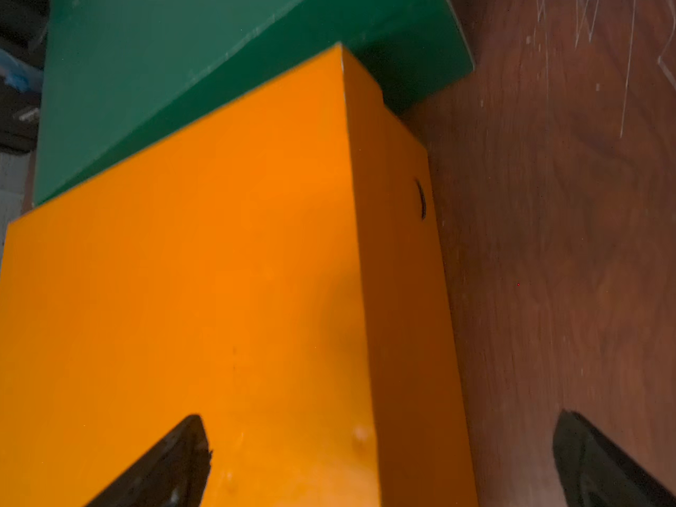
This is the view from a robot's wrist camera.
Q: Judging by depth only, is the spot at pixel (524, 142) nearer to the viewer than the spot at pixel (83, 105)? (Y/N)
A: Y
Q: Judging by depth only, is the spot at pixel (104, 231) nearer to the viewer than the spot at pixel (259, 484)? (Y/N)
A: N
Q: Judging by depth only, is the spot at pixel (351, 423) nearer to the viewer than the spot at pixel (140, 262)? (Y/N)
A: Y
